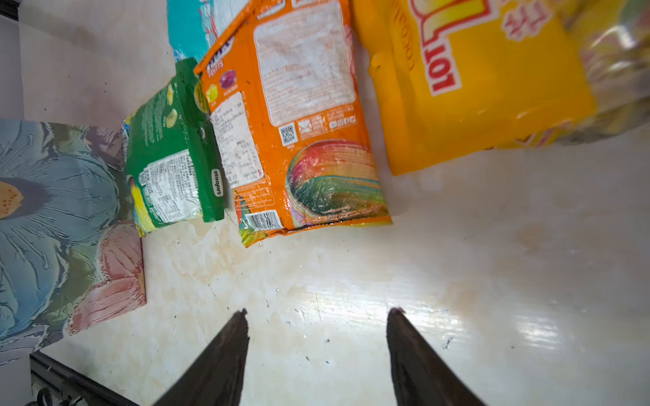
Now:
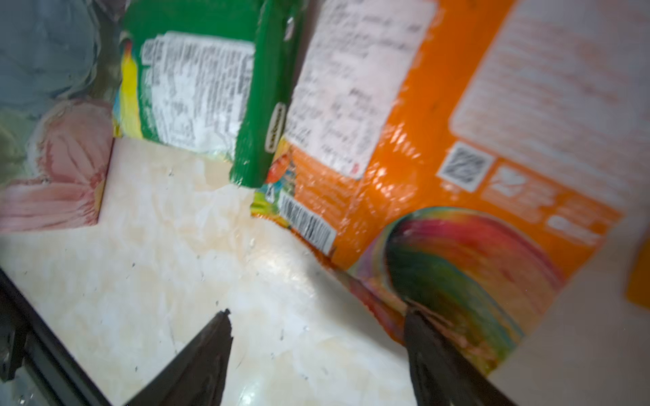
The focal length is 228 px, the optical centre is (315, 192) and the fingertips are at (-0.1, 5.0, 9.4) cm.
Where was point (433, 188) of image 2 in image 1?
[286, 152]
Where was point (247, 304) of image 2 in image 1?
[244, 296]
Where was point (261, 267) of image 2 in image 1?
[242, 268]
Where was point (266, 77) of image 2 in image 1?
[199, 160]
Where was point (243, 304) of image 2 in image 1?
[242, 298]
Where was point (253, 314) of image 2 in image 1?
[249, 301]
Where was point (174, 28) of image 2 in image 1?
[150, 161]
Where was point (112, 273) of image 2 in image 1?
[165, 331]
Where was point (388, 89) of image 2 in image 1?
[246, 131]
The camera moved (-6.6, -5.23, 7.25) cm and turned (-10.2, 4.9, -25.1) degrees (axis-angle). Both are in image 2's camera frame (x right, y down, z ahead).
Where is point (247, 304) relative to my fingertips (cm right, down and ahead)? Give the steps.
Match in image 1: (244, 296)
Lens distortion: small
Without the rotation = (244, 296) rotated by (10.2, -4.9, 25.1) degrees = (198, 212)
Disparity in y = 212 - 304 = -92 px
Pixels from centre = 212 - 192 = 20 px
Depth = (focal length · move down - pixels from centre · move ahead) / disparity = (228 · (-5.23) - 20 · 7.25) / (-92) = (-1192.44 - 145) / (-92) = -1337.44 / (-92) = 14.5 cm
Right of the camera ≈ -4.3 cm
Down from the camera ≈ 6.7 cm
Offset = (right, down, depth) - fingertips = (-4.3, 6.7, 14.5) - (-0.1, 5.0, 9.4) = (-4.2, 1.7, 5.1) cm
Between the fingers? no
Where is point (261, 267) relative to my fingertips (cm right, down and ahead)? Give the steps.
Match in image 1: (242, 268)
Lens distortion: small
Without the rotation = (242, 268) rotated by (10.2, -4.9, 25.1) degrees = (206, 186)
Disparity in y = 186 - 267 = -81 px
Pixels from centre = 186 - 192 = -6 px
Depth = (focal length · move down - pixels from centre · move ahead) / disparity = (228 · (-5.23) - (-6) · 7.25) / (-81) = (-1192.44 - (-43.5)) / (-81) = -1148.94 / (-81) = 14.2 cm
Right of the camera ≈ -3.4 cm
Down from the camera ≈ 4.4 cm
Offset = (right, down, depth) - fingertips = (-3.4, 4.4, 14.2) - (-0.1, 5.0, 9.4) = (-3.3, -0.6, 4.8) cm
Between the fingers? no
